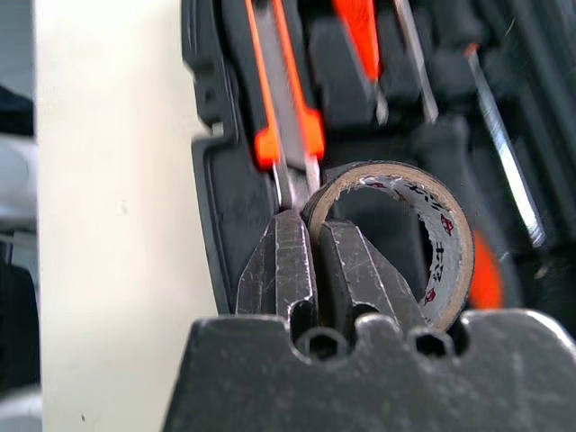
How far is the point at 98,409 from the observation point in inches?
5.14

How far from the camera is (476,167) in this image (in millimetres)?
145

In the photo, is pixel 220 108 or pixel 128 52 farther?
pixel 128 52

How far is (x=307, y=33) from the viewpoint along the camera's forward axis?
0.158 metres

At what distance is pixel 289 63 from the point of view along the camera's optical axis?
154 mm

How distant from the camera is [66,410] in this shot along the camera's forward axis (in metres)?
0.131

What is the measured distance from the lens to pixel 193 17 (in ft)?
0.522

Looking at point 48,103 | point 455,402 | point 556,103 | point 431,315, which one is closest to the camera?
point 455,402

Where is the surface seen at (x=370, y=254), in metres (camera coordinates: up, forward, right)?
(-0.008, 0.076, 0.018)

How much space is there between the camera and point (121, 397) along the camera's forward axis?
131 millimetres

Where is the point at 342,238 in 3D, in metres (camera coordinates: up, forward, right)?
(-0.005, 0.082, 0.013)

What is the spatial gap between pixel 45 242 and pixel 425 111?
0.554 ft

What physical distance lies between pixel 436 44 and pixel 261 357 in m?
0.155

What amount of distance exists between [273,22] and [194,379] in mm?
158

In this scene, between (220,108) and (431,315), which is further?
(220,108)

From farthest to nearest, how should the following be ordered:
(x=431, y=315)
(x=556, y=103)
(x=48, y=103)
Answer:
(x=48, y=103) > (x=556, y=103) > (x=431, y=315)

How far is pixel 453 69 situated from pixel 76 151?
169mm

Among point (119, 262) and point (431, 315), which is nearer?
point (431, 315)

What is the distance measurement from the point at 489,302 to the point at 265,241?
0.269 ft

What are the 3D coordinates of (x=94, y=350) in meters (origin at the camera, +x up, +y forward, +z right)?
(-0.052, 0.137, -0.073)

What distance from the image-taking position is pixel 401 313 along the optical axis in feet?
0.203

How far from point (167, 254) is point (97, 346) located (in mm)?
44

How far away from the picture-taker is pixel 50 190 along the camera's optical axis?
15.6 cm
